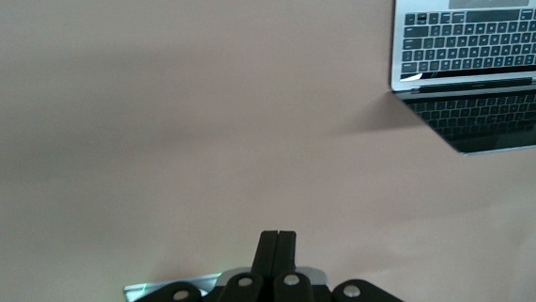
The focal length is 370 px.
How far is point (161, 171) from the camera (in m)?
0.57
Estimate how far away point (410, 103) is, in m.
0.54
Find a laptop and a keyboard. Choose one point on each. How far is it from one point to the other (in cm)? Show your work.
Laptop: at (484, 11), depth ≈ 55.6 cm
Keyboard: at (445, 43), depth ≈ 56.4 cm
Gap in the image plane ≈ 7.5 cm
Depth gap = 56.4 − 55.6 = 0.8 cm
Total distance = √(gap in the image plane² + depth gap²) = √(7.5² + 0.8²) = 7.5 cm
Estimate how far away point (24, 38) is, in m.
0.47
